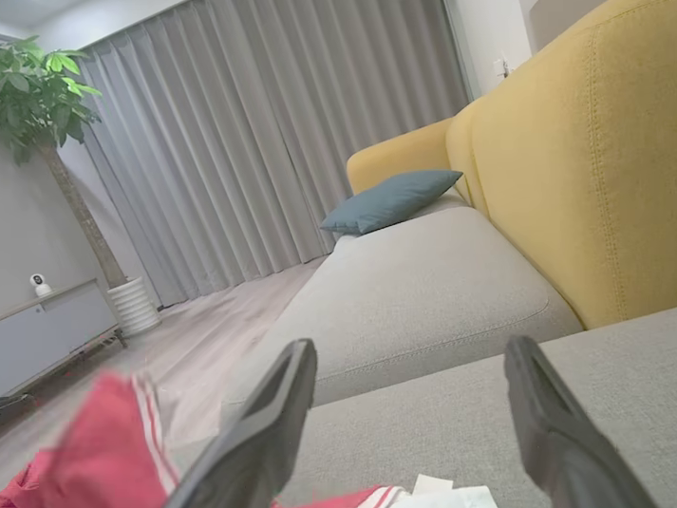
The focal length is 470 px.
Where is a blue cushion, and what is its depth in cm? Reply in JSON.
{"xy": [405, 193], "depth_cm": 174.9}
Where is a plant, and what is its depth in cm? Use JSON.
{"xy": [26, 104], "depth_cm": 283.8}
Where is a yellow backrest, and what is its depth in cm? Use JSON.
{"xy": [654, 152], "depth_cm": 49.6}
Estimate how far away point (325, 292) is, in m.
1.01
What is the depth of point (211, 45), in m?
3.45
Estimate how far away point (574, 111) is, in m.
0.53
